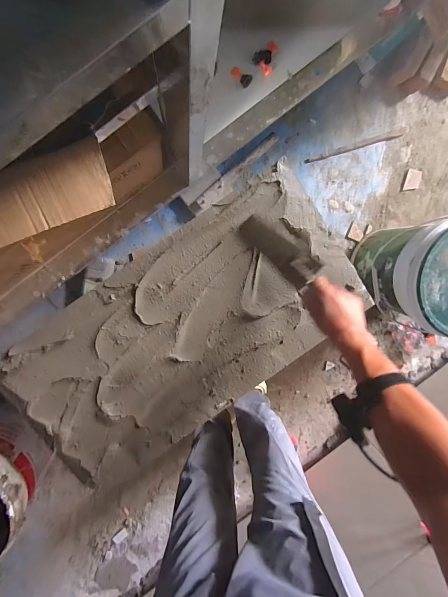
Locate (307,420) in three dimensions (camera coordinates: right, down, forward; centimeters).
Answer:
(32.9, 47.7, 123.6)

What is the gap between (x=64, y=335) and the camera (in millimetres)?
658

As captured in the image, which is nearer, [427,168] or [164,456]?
[427,168]

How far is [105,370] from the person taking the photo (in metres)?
0.684

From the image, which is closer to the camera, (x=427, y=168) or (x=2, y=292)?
(x=2, y=292)

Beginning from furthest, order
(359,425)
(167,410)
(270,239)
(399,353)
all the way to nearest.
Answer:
1. (399,353)
2. (167,410)
3. (270,239)
4. (359,425)

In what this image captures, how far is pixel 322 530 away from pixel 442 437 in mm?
283

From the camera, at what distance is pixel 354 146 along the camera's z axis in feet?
3.340

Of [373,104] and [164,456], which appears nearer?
[373,104]

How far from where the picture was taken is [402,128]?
1.022m

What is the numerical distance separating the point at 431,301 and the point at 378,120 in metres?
0.652

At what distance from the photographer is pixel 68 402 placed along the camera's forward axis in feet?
2.282

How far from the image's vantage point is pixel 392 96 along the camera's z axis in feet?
3.202

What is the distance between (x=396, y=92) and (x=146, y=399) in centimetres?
119.7

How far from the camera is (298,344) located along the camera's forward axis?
718 millimetres

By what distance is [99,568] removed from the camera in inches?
50.08

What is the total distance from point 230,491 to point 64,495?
81.8 cm

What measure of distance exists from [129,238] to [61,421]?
1.894 ft

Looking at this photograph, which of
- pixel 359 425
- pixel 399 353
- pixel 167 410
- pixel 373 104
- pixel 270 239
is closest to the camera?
pixel 359 425

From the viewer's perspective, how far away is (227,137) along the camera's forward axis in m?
0.774

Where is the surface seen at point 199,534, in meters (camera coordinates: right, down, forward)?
(-0.048, 0.442, 0.598)

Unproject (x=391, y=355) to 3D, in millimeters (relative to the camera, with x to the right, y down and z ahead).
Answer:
(650, 220, 1211)

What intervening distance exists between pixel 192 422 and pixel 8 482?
1.667ft
